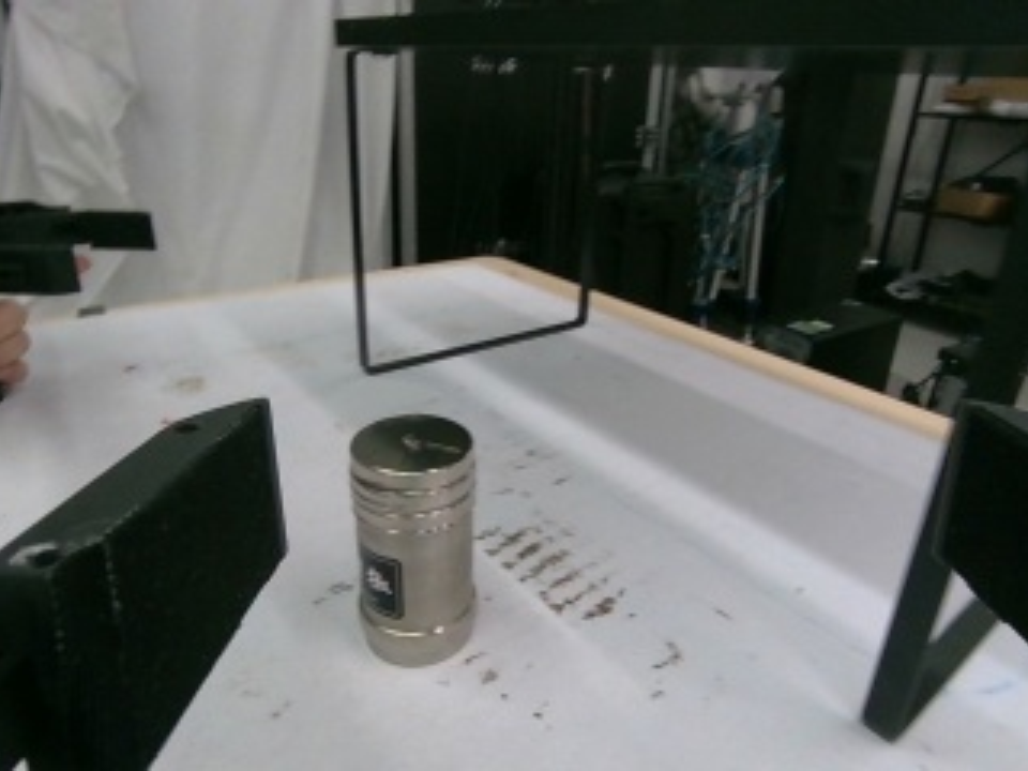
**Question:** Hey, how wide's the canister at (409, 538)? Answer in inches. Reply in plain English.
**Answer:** A grasp on the canister at (409, 538) requires a jaw opening of about 1.4in.

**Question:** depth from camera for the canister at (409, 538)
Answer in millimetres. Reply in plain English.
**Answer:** From the lens, the canister at (409, 538) is about 220mm away.

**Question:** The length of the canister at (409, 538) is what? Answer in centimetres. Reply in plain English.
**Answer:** The longest measurement of the canister at (409, 538) is around 8.7cm.

